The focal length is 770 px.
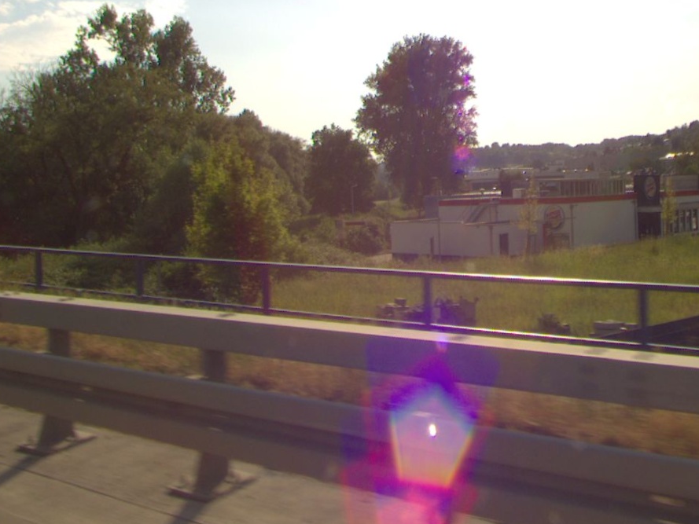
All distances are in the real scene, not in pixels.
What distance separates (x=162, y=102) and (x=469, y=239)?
120 feet

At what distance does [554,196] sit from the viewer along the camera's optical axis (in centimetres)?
5854

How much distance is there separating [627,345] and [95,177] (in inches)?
2903

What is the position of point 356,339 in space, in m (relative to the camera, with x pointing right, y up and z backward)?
(0.18, -1.39, -14.84)

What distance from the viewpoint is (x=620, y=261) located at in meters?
37.8

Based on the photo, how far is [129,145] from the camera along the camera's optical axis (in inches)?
2927

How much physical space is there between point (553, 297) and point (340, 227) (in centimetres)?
3916

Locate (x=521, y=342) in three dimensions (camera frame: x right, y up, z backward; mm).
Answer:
(4450, -1975, -19664)

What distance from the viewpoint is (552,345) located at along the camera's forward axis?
16.5m

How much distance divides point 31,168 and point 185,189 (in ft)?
108

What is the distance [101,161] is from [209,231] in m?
64.8

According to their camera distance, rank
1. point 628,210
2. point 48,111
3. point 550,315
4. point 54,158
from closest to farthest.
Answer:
point 550,315 → point 628,210 → point 48,111 → point 54,158

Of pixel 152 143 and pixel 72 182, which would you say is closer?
pixel 152 143

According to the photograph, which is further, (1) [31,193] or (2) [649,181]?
(1) [31,193]

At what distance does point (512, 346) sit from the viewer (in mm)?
19612

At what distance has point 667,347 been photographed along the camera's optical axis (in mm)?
13394

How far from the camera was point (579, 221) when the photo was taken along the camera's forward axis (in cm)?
5610

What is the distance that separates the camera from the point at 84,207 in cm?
8065

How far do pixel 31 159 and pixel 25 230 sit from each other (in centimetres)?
801

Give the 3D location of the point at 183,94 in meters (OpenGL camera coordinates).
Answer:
(-16.37, 16.19, -78.93)

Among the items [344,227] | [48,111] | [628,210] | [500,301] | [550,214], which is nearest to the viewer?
[500,301]

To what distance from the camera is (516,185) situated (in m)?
72.3
